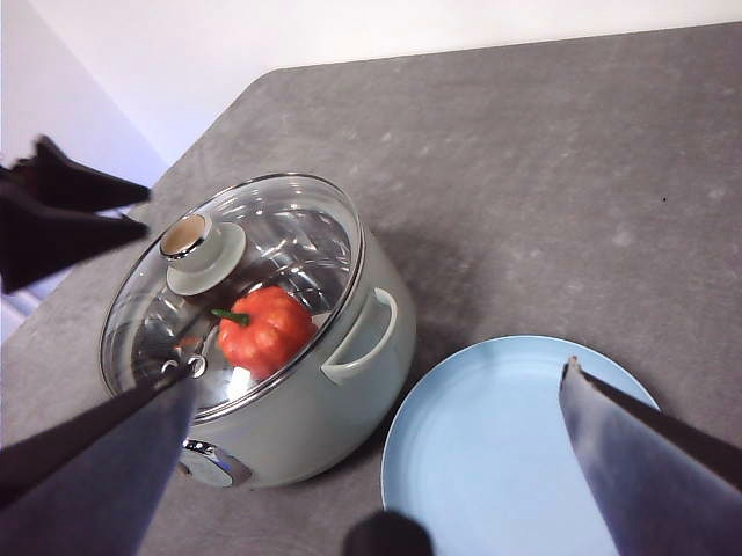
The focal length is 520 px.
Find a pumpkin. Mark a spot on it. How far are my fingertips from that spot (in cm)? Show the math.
Where the fingertips would meet: pixel (379, 377), depth: about 13.4 cm
Pumpkin: pixel (264, 329), depth: about 42.2 cm
Forward = object depth - fingertip depth = 42.2 - 13.4 = 28.8 cm
Right of the fingertips: about -9.3 cm
Down from the fingertips: about 1.7 cm
Straight-line distance = sqrt(forward^2 + right^2 + down^2) = sqrt(28.8^2 + (-9.3)^2 + 1.7^2) = 30.3 cm
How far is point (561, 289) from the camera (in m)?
0.459
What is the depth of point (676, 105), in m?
0.543
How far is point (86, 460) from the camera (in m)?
0.073
